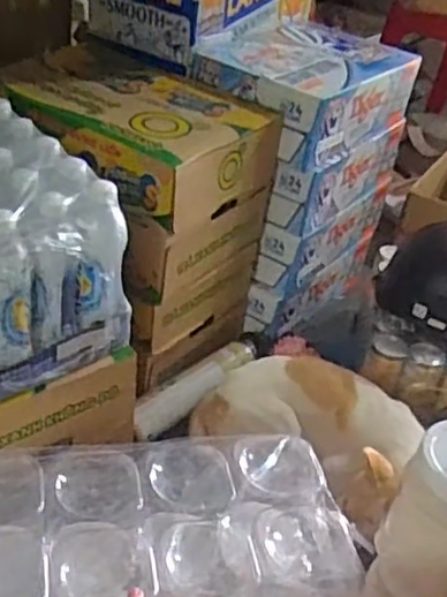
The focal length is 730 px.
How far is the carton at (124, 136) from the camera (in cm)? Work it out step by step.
Endpoints: (0, 77), (272, 181)
Physical size: about 44.6 cm
Size in the image = sqrt((272 - 0)^2 + (181 - 77)^2) = 291 px
Depth = focal length * physical size / size in the image = 730 * 44.6 / 291 = 111.9 cm
